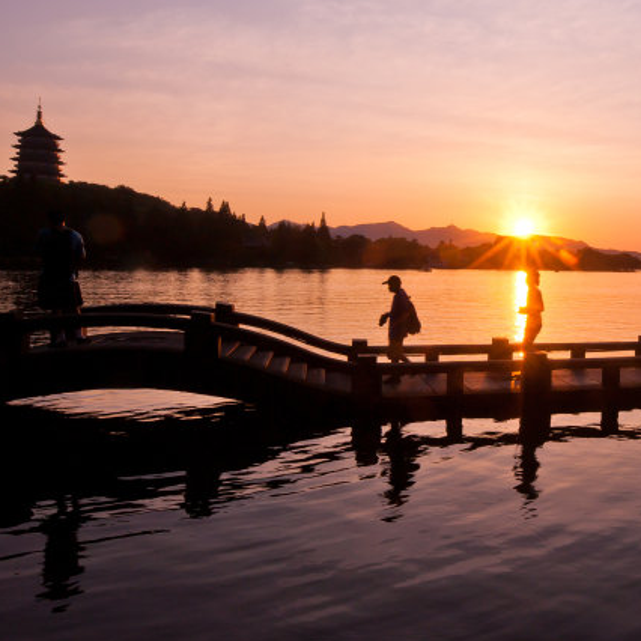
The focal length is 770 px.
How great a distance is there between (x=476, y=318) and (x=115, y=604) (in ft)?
201

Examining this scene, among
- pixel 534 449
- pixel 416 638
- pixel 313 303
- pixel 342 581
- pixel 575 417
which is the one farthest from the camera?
pixel 313 303

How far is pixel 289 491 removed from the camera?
10.8 metres

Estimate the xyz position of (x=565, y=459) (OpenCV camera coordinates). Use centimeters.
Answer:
(415, 237, 1310)

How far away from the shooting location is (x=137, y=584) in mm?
7316

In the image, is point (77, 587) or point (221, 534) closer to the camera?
point (77, 587)

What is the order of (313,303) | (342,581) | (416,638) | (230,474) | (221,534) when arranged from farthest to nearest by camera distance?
1. (313,303)
2. (230,474)
3. (221,534)
4. (342,581)
5. (416,638)

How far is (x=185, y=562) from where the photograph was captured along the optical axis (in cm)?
797

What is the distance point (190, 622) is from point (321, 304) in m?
69.1

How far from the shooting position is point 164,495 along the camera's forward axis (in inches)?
414

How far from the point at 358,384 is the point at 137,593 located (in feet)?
26.3

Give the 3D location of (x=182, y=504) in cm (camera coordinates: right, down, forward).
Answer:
(-182, 244, 1007)

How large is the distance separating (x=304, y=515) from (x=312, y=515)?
0.31 ft

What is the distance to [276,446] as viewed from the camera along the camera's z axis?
45.0 ft

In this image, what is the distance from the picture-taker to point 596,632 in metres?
6.50

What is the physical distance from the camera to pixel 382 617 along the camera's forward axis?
6684 mm

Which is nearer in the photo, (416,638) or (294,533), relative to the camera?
(416,638)

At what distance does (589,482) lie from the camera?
1160 cm

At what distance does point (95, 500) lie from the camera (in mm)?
10239

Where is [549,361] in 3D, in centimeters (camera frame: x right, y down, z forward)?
(455, 83, 1532)

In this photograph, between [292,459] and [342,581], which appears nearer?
[342,581]

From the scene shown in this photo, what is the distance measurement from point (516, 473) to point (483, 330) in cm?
4083

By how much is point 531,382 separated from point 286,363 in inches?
193
